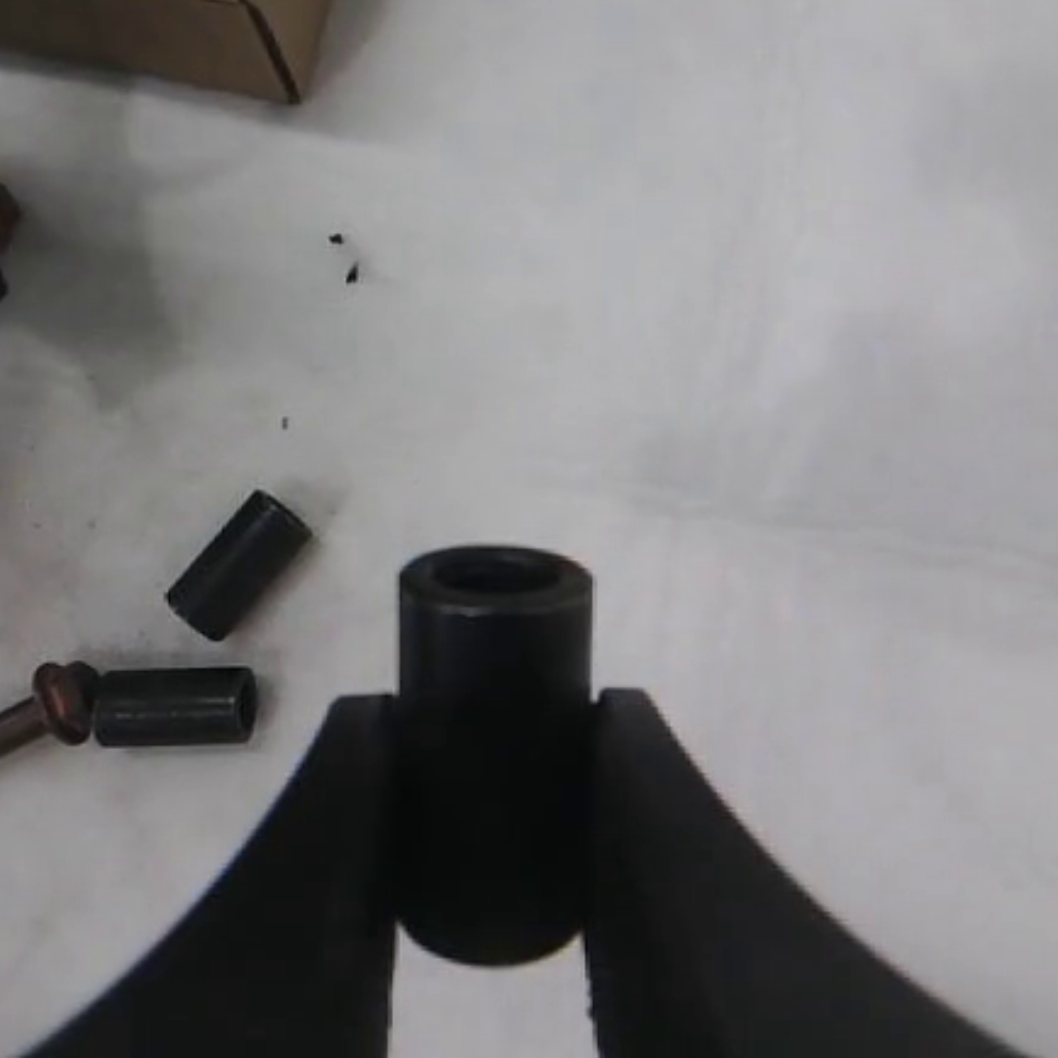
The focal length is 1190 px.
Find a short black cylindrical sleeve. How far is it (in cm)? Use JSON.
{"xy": [496, 839], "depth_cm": 10.3}
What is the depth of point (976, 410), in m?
0.292
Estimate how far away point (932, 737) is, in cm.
28.0
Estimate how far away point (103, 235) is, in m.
0.314
